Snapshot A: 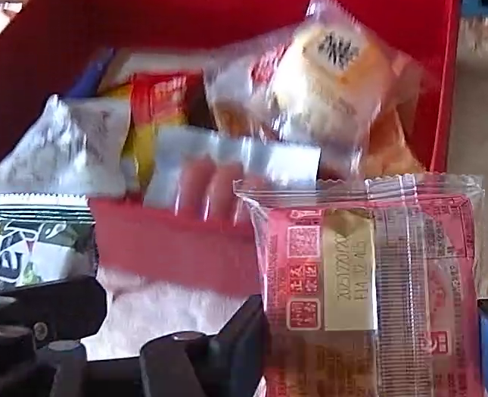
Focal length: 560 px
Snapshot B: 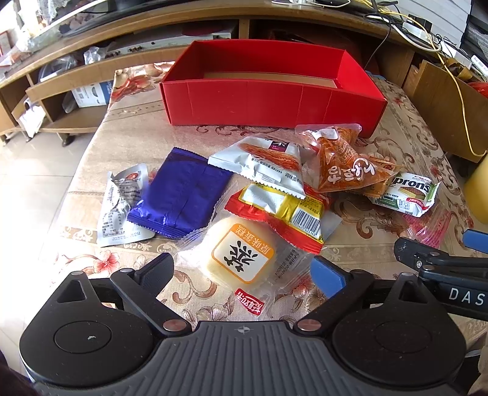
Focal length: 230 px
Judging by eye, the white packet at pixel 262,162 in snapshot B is 15.8 centimeters from the camera.
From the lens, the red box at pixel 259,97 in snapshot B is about 24.3 centimeters away.
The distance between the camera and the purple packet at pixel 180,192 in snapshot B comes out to 21.1 centimeters.
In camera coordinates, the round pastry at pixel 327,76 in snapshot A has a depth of 25.5 centimeters.
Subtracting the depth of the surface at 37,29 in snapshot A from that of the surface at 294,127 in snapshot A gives -10.2 centimeters.
